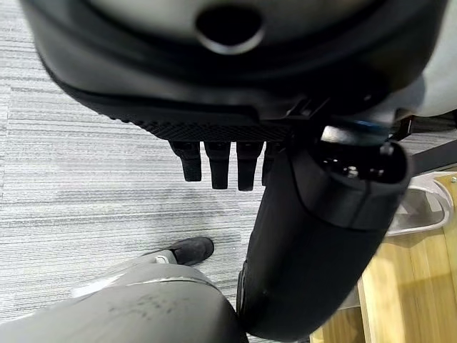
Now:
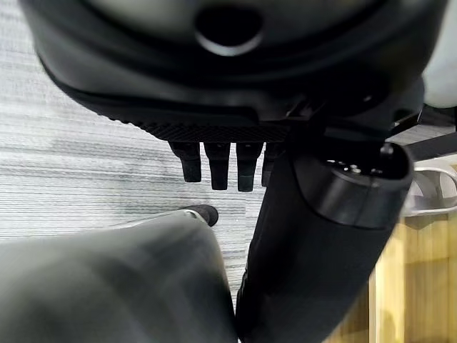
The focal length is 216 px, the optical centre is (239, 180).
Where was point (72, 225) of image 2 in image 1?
[78, 268]
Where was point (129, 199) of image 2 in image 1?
[128, 237]
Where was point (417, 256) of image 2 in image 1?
[412, 275]
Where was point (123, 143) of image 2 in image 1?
[120, 186]
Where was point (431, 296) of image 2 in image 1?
[436, 316]
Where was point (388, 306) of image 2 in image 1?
[385, 331]
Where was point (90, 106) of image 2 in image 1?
on the gripper
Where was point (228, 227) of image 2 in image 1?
[226, 256]
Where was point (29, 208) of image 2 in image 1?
[40, 255]
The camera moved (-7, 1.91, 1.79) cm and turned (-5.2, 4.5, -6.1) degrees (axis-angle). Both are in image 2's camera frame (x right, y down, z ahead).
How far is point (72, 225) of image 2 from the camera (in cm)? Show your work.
Same point in image 1: (78, 268)
Lens distortion: small
Without the rotation = (78, 268) rotated by (5.2, -4.5, 6.1) degrees = (47, 232)
Shift in x = 47 - 72 = -25 px
Pixels from centre = 47 - 239 = -192 px
Depth = (focal length * move right - pixels from centre * move ahead) / shift = (216 * (-7) - (-192) * 1.79) / (-25) = (-1512 - (-343.68)) / (-25) = -1168.32 / (-25) = 46.7 cm
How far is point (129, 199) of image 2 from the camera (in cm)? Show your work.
Same point in image 1: (128, 237)
Lens distortion: small
Without the rotation = (128, 237) rotated by (5.2, -4.5, 6.1) degrees = (103, 205)
Shift in x = 103 - 129 = -26 px
Pixels from centre = 103 - 239 = -136 px
Depth = (focal length * move right - pixels from centre * move ahead) / shift = (216 * (-7) - (-136) * 1.79) / (-26) = (-1512 - (-243.44)) / (-26) = -1268.56 / (-26) = 48.8 cm
